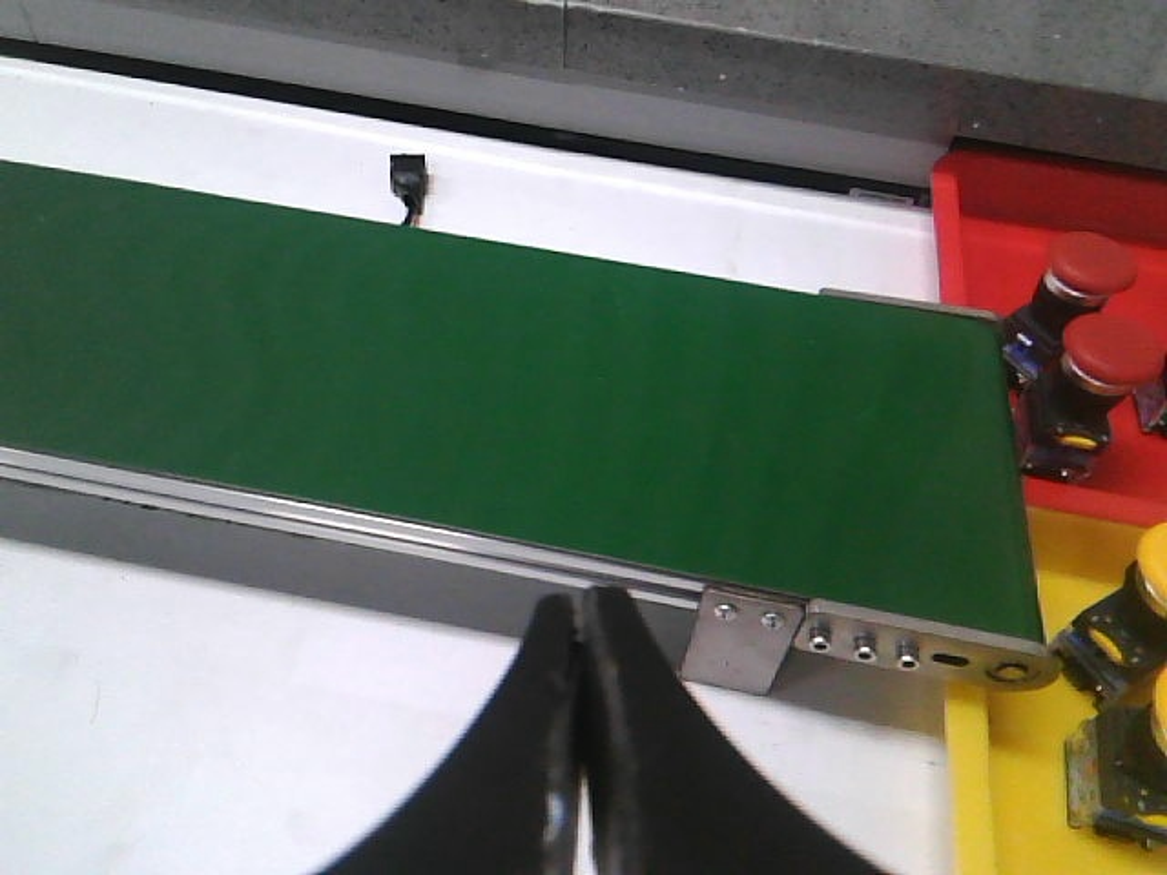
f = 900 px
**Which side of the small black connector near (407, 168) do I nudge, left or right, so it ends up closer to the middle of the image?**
left

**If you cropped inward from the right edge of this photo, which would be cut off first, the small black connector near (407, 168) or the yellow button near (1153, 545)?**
the yellow button

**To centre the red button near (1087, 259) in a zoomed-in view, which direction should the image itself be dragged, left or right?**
left

